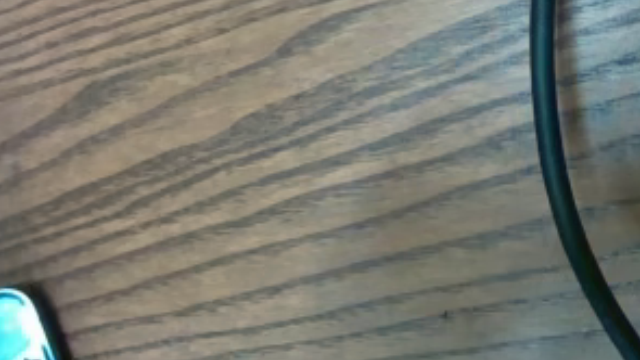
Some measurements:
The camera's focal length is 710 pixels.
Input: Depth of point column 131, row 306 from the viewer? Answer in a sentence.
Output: Seen from the camera, point column 131, row 306 lies at a depth of 214 mm.
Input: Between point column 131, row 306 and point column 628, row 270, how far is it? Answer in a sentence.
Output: The Euclidean distance from point column 628, row 270 to point column 131, row 306 measures 139 mm.
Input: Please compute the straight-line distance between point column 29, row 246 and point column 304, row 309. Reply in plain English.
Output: Straight-line distance, point column 29, row 246 to point column 304, row 309: 97 mm.
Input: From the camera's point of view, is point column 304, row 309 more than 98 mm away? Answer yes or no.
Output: Yes.
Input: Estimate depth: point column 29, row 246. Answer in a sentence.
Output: Relative to the camera, point column 29, row 246 sits at a depth of 230 mm.
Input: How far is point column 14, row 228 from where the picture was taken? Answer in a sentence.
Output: Seen from the camera, point column 14, row 228 lies at a depth of 232 mm.
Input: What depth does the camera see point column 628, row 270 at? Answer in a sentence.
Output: The estimated depth of point column 628, row 270 from the camera is 140 mm.
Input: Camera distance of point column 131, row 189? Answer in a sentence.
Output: The image puts point column 131, row 189 at a depth of 205 mm.
